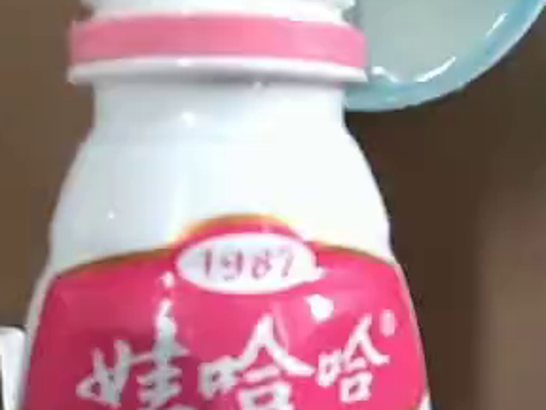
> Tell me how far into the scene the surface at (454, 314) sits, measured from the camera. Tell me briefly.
Roughly 22.7 cm.
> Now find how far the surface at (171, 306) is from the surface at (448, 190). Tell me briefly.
Around 15.6 cm, point to point.
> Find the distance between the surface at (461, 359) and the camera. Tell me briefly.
Roughly 22.7 cm.
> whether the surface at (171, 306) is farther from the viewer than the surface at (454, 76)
No.
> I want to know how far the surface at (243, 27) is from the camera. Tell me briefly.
Looks like 8.9 cm.
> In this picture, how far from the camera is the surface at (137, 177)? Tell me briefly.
9.1 cm, roughly.
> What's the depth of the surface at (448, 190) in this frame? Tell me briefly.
Its depth is about 22.5 cm.
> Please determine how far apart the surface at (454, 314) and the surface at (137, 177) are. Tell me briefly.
Straight line: 15.9 cm.
